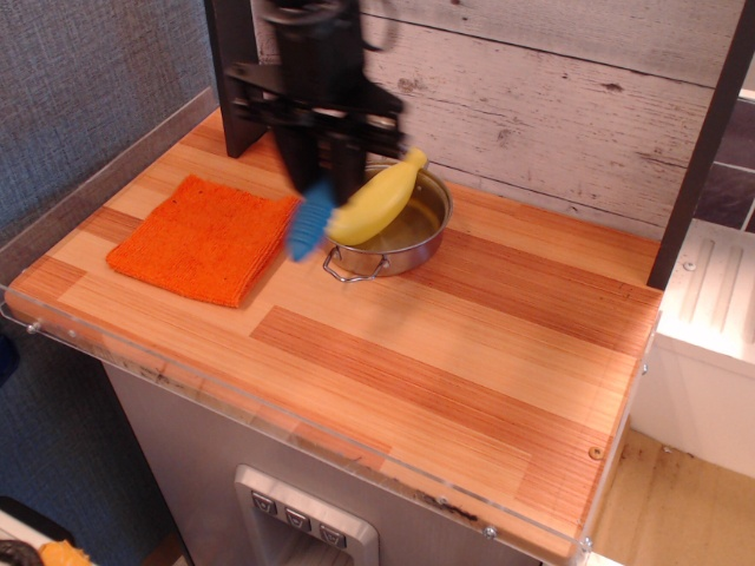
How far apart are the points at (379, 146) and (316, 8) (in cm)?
7.6
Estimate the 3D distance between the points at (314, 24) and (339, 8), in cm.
1.6
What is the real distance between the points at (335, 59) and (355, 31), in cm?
2.2
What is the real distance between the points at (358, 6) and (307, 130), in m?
0.070
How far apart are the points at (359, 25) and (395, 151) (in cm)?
6.7
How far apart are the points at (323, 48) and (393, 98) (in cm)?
4.3
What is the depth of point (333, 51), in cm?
35.2
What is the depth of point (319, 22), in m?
0.331
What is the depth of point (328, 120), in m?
0.385
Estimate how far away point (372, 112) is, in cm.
35.8
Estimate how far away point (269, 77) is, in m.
0.386
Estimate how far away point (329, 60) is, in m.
0.352
